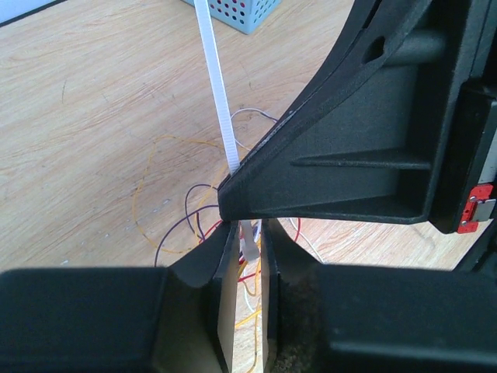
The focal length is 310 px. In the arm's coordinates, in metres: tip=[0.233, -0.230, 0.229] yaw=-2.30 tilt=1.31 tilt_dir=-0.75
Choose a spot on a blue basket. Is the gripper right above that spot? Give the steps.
Blue basket: at (244, 15)
Going straight down, the gripper lands at: (236, 223)
Gap right in the image ≈ 0.011 m
Gap up in the image ≈ 0.397 m
Image right, in the arm's axes = (cos(yaw), sin(yaw)) = (cos(-2.30), sin(-2.30)) = (-0.666, -0.746)
Image up, in the arm's axes = (-sin(yaw), cos(yaw)) = (0.746, -0.666)
Move = gap right × image right + gap up × image up = 0.011 × (-0.666, -0.746) + 0.397 × (0.746, -0.666) = (0.289, -0.273) m
New position = tip + move = (0.233, -0.230) + (0.289, -0.273) = (0.522, -0.503) m
Length of the move = √(0.289² + (-0.273)²) = 0.398 m
Lined up (within 0.02 m)? 0.398 ≥ 0.02, so no
